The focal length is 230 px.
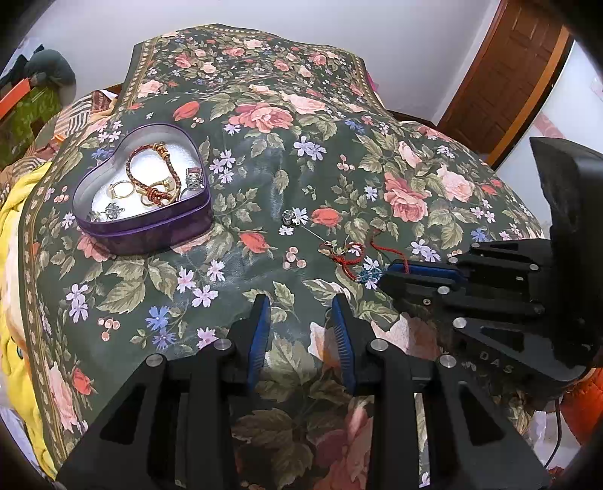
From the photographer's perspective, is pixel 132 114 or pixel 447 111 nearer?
pixel 132 114

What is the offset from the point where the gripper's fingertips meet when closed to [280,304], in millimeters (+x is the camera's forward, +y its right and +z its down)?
(-4, -12, 0)

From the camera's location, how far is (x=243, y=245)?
140mm

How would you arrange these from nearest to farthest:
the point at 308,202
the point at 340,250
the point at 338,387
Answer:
the point at 338,387, the point at 340,250, the point at 308,202

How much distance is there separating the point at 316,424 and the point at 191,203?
13.5cm

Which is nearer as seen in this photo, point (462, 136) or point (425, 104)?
point (462, 136)

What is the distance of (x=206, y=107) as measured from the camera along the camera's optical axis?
0.587ft

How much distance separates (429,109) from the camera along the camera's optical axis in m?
1.707

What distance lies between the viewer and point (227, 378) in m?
0.063

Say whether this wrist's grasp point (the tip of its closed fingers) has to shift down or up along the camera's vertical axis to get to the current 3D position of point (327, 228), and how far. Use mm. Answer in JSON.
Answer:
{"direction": "up", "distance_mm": 45}

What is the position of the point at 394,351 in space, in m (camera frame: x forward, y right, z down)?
(0.072, 0.033, 0.039)

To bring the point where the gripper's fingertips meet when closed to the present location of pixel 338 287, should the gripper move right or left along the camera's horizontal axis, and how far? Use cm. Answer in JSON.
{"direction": "right", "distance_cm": 2.3}

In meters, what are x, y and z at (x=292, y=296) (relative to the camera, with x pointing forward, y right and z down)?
(0.132, -0.006, 0.031)

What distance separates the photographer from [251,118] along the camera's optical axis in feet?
0.596

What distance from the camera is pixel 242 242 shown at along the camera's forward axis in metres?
0.141

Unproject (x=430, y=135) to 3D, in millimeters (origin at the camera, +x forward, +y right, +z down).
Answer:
(258, 175, -148)

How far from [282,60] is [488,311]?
2.176ft

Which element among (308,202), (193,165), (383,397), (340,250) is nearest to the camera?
(383,397)

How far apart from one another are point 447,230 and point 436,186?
0.177ft

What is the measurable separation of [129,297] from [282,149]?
6.00 inches

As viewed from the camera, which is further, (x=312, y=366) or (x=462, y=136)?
(x=462, y=136)

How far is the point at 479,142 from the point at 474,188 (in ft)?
6.032

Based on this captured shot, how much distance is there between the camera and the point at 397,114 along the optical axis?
5.654ft

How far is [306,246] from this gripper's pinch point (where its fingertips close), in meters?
0.040

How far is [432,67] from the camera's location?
1.266m

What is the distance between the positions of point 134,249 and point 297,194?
122mm

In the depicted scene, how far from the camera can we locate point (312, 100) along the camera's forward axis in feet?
0.800
